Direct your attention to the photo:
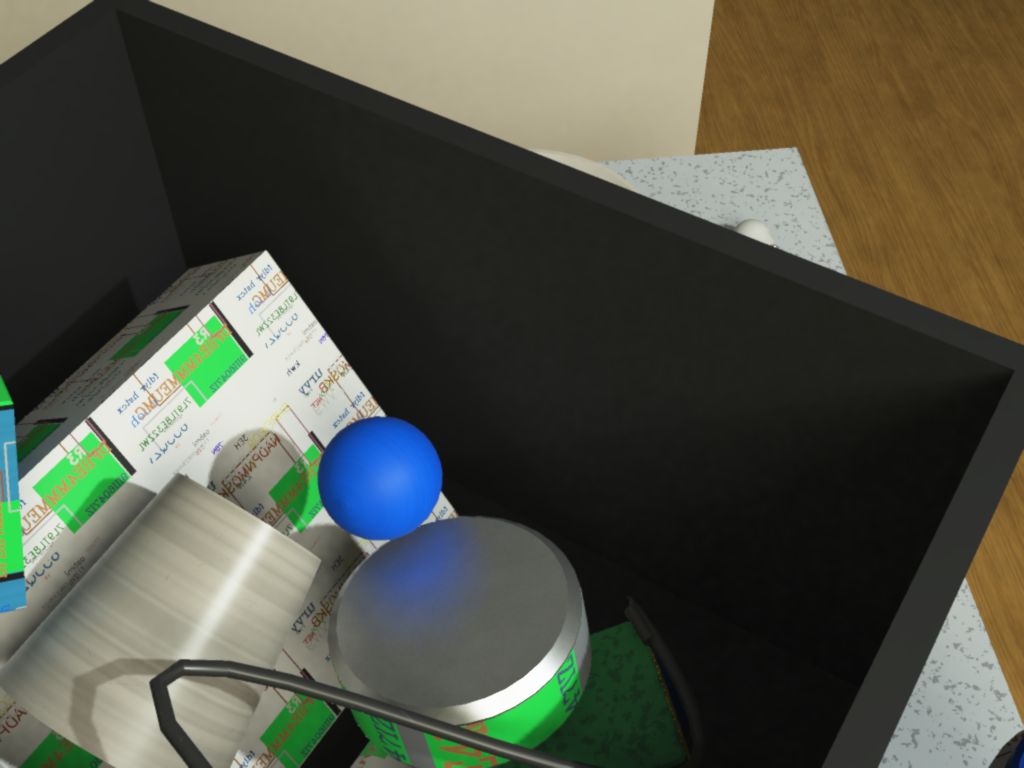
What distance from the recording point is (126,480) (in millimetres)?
464

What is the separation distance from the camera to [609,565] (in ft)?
1.997

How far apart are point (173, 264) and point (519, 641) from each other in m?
0.316

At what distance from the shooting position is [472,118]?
43.15 inches

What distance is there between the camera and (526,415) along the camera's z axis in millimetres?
566

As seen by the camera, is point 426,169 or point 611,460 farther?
point 611,460

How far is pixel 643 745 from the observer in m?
0.411

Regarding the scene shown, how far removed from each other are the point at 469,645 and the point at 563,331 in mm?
150

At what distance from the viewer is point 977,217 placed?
76.74 inches

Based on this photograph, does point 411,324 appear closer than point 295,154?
No

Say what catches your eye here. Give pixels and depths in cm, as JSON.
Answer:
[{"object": "ball", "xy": [379, 478], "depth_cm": 42.2}, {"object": "cup", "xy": [160, 616], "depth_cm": 39.0}]

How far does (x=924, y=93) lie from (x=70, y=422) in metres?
1.951

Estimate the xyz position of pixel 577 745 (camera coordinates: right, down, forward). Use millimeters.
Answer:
(21, 117, 418)

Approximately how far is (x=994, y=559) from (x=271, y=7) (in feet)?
3.533

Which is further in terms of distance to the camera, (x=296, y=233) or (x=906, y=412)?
(x=296, y=233)

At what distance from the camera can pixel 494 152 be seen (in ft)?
1.539

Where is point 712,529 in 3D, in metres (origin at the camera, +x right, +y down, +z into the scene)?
(0.085, 0.062, 0.547)

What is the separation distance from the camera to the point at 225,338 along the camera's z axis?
49.6 cm
